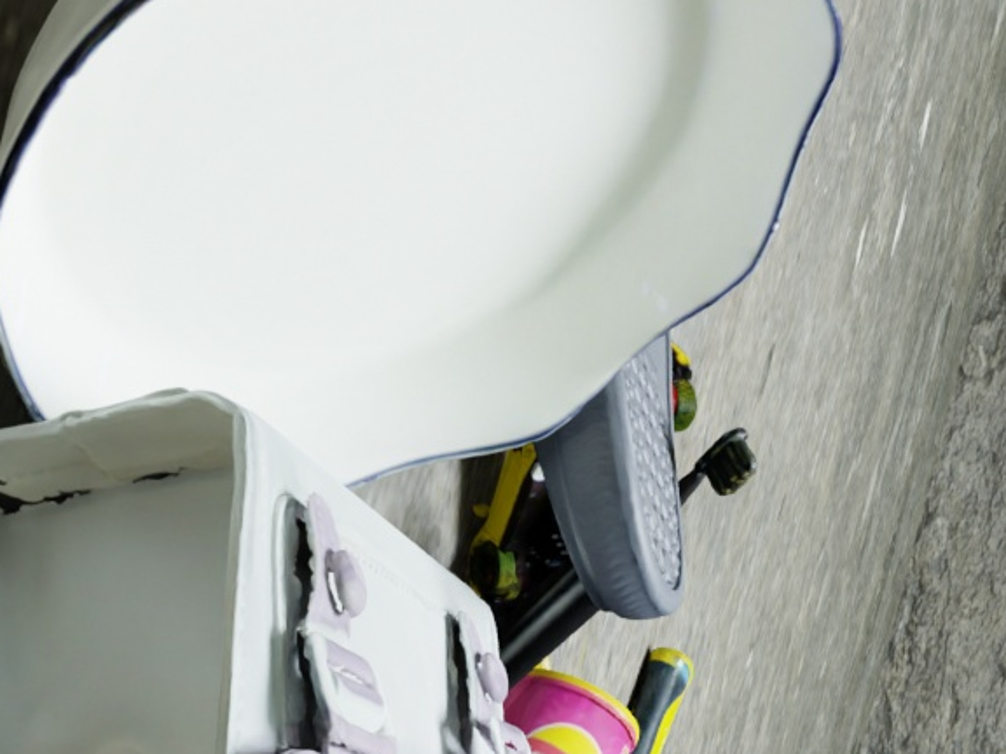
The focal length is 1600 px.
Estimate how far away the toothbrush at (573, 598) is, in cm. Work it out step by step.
Opposite edges: (504, 658), (747, 444)
Physical span parallel to the image plane ~ 12.7 cm
Span in pixels = sqrt((747 - 504)**2 + (658 - 444)**2) = 324 px
Distance from the camera = focal length * physical span / span in pixels = 1600 * 12.7 / 324 = 62.7 cm
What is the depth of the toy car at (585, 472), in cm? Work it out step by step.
Opposite edges: (658, 338), (657, 619)
Physical span parallel to the image plane ~ 11.8 cm
Span in pixels = sqrt((658 - 657)**2 + (619 - 338)**2) = 281 px
Distance from the camera = focal length * physical span / span in pixels = 1600 * 11.8 / 281 = 67.2 cm
